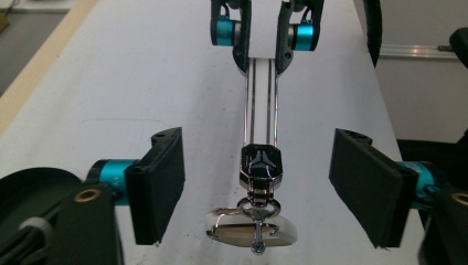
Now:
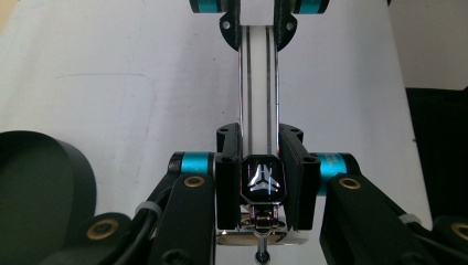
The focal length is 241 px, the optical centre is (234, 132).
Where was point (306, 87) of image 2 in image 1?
[306, 135]
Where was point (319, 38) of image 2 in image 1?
[316, 93]
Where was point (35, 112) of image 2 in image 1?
[58, 151]
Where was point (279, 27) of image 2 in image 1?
moved
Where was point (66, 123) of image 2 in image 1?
[86, 162]
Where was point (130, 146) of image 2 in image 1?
hidden
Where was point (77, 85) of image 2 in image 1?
[99, 128]
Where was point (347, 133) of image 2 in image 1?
hidden
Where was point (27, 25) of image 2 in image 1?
[61, 77]
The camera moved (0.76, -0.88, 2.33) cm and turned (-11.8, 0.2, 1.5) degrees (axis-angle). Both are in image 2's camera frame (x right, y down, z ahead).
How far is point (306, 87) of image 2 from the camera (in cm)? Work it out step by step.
Same point in image 1: (306, 135)
Lens distortion: small
Corrected for the turn = (306, 135) rotated by (11.8, -0.2, -1.5) degrees = (306, 83)
Parallax in y = 83 - 87 = -4 px, too small to triangulate
Depth ≈ 25.3 cm
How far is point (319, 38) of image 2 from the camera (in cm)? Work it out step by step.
Same point in image 1: (316, 93)
Lens distortion: small
Corrected for the turn = (316, 93) rotated by (11.8, -0.2, -1.5) degrees = (318, 37)
Parallax in x = 318 - 319 = -1 px, too small to triangulate
Depth ≈ 27.3 cm
